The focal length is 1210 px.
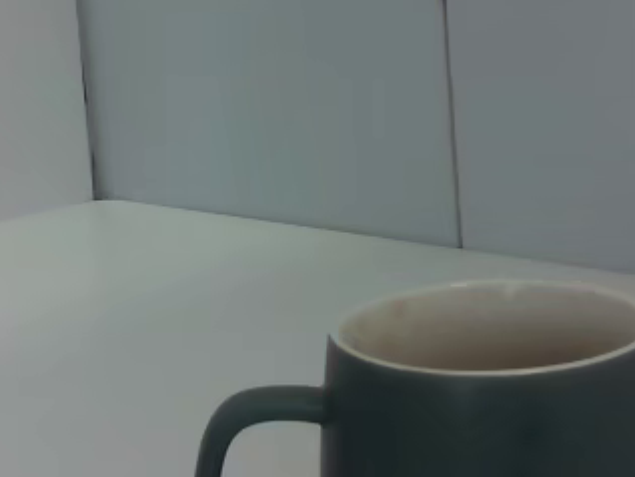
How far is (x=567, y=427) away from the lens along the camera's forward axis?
0.899 ft

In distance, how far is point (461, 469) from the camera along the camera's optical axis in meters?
0.277

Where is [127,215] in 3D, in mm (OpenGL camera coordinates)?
(-145, 17, -917)

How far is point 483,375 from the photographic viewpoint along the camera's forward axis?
271 mm

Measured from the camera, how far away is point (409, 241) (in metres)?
0.761

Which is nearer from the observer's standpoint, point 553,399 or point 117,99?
point 553,399

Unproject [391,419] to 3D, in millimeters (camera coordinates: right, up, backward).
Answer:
(17, -41, -283)

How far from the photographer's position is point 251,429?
1.592 feet

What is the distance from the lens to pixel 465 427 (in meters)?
0.275

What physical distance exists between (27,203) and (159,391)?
434 millimetres

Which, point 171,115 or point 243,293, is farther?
point 171,115

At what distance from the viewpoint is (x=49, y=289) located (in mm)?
726

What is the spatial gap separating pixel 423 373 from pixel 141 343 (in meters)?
0.351

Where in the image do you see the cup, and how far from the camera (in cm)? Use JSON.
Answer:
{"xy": [511, 475], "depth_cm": 27.5}

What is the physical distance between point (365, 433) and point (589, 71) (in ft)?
1.309

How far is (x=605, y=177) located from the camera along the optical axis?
65.0 cm

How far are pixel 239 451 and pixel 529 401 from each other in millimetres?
214

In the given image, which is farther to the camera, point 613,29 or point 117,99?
point 117,99
